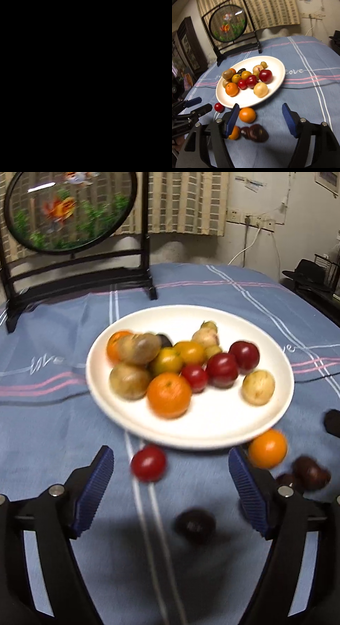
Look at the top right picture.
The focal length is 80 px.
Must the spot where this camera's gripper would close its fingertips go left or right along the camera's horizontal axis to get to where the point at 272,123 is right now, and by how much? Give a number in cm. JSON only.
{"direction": "right", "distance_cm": 2.5}

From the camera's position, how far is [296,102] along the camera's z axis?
0.172m

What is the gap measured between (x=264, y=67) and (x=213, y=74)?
0.357 metres

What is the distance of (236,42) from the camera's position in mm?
496

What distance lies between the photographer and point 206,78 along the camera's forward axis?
0.458m

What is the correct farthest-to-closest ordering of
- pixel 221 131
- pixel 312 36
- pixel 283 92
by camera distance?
1. pixel 312 36
2. pixel 283 92
3. pixel 221 131

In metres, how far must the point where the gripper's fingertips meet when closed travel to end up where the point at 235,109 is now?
0.047

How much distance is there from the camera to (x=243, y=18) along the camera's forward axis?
375 mm

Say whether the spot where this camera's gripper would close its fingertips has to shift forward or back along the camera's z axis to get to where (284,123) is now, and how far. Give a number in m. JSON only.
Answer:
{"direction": "forward", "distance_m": 0.019}

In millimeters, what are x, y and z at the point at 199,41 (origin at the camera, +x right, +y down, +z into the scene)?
(-1184, -873, 1160)

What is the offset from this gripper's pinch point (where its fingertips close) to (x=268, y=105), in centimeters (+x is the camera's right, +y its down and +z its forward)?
(2.1, 1.8, 6.6)

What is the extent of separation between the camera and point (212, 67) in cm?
56.9

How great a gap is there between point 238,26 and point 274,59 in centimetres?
36.6

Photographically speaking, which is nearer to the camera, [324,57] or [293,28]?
[324,57]

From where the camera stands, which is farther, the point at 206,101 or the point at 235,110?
the point at 206,101

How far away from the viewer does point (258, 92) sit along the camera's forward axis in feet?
0.646

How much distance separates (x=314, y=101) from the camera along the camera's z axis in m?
0.152

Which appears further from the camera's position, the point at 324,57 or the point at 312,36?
the point at 312,36

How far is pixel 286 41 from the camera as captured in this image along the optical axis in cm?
45.6

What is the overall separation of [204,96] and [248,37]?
443 mm

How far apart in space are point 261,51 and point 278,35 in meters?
0.724

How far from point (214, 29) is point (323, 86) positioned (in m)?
0.698

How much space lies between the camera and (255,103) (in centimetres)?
17.5

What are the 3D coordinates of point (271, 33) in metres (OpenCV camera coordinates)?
(0.199, -0.711, 0.939)

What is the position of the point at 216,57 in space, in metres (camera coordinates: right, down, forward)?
(-0.802, -0.533, 1.406)

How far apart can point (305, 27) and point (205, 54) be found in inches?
74.37

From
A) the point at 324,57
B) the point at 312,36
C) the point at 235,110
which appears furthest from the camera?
the point at 312,36
